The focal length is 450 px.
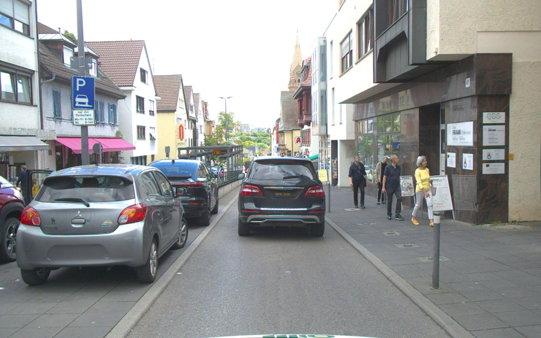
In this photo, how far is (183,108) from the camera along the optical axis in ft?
219

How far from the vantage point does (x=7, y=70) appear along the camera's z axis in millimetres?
22311

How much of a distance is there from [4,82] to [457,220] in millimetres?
21387

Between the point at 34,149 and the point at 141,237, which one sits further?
the point at 34,149

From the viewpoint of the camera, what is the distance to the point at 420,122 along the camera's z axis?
14003mm

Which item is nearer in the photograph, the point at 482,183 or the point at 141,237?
the point at 141,237

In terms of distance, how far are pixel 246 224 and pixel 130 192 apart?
14.0 ft

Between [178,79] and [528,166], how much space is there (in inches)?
2339

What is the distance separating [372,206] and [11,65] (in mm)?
18613

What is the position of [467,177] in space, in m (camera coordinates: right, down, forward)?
(4.87, 0.26, 11.53)

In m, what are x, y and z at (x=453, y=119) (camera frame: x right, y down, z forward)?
(4.53, -1.13, 11.55)

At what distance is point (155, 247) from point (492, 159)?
791cm

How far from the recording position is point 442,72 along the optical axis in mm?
12005

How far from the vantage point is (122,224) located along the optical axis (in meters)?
5.50

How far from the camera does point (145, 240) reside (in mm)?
5511

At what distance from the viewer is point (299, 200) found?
9.32m

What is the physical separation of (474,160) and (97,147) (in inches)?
867

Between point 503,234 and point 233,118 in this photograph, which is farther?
point 233,118

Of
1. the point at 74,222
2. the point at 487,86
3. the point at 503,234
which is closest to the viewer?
the point at 74,222

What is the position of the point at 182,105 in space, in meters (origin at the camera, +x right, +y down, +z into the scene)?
(-13.56, -8.47, 66.80)

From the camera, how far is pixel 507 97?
1019 centimetres

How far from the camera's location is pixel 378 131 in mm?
18997

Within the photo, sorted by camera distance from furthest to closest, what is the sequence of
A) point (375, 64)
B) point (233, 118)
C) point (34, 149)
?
point (233, 118), point (34, 149), point (375, 64)
